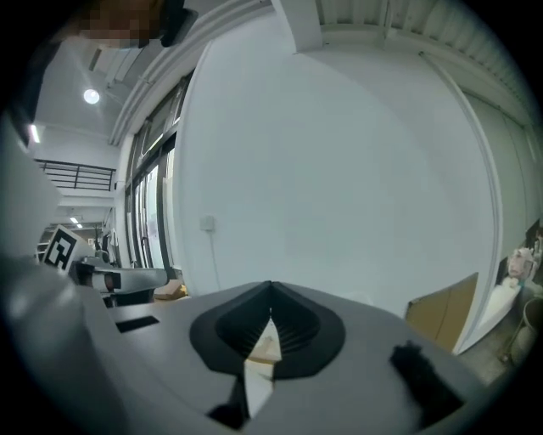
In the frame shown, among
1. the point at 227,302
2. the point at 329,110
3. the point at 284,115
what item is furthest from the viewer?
the point at 284,115

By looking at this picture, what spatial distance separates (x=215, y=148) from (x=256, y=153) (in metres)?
0.327

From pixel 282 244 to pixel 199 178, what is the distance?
68.0 cm

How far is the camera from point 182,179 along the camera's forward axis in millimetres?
842

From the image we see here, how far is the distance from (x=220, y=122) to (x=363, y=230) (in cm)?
104.0

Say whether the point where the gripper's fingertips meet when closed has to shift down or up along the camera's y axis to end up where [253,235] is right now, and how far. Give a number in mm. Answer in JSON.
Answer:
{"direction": "down", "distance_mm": 39}

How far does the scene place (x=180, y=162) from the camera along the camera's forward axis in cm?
85.4

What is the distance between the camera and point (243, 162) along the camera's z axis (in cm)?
64.7

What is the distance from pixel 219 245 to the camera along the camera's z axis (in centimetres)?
70.8

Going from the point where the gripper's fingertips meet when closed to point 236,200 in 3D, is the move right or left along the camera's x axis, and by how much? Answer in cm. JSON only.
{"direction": "left", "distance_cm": 18.4}

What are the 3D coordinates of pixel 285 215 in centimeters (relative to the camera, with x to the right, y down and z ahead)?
(6.0, -0.9, 56.9)

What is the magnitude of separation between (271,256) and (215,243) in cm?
35.8

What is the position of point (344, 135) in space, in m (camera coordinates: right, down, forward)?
(0.321, -0.365, 0.468)

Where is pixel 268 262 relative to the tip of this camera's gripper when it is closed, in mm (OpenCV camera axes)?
(-10, 169, 492)

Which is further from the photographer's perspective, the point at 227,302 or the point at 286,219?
the point at 286,219

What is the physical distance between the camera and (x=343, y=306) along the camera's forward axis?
6.3 centimetres

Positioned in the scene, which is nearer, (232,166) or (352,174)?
(352,174)

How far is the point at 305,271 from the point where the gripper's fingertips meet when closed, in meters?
0.496

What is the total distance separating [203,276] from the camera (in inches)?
30.17

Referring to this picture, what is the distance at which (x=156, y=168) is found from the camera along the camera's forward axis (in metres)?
1.573

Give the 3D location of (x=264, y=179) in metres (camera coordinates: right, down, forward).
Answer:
(-0.038, -0.183, 0.604)

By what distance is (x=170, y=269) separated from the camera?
140.5 cm

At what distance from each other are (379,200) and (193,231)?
1061mm

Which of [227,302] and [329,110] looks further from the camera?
[329,110]

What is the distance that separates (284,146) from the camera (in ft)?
1.854

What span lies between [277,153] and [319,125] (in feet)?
0.806

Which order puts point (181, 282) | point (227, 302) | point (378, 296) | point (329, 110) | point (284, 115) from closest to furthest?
point (227, 302) → point (378, 296) → point (329, 110) → point (284, 115) → point (181, 282)
